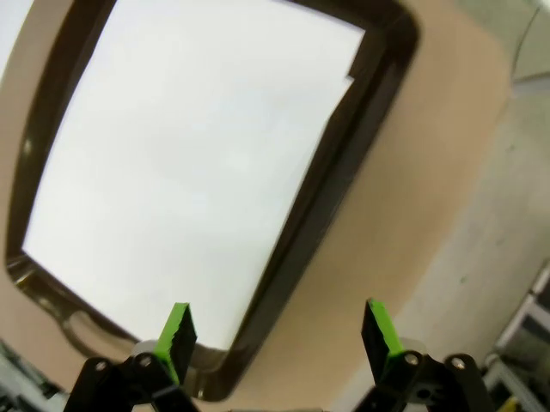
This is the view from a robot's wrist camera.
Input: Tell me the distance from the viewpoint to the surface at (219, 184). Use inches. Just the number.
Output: 9.7
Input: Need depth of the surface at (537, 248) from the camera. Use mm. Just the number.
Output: 1083
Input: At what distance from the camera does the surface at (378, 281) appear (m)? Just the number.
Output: 0.261
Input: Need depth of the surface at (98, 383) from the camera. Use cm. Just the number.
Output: 7.3
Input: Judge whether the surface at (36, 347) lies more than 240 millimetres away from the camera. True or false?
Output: True.
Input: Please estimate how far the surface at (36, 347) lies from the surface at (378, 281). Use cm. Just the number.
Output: 43.8
